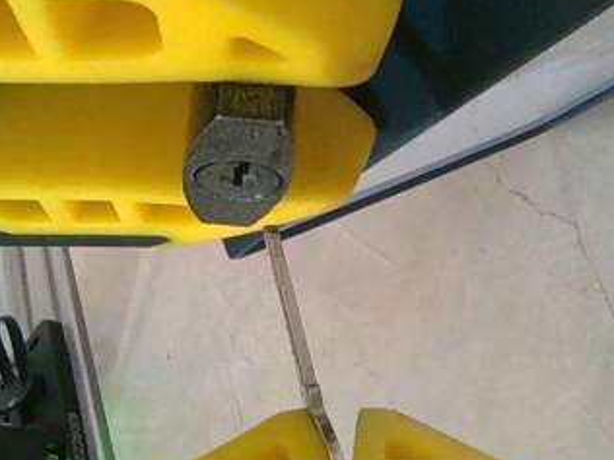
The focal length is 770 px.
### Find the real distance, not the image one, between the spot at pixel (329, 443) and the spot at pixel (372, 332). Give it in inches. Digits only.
7.8

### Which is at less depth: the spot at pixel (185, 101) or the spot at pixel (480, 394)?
spot at pixel (185, 101)

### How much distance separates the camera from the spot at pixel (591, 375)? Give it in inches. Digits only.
8.4

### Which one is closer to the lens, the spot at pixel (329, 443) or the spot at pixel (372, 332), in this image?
spot at pixel (329, 443)

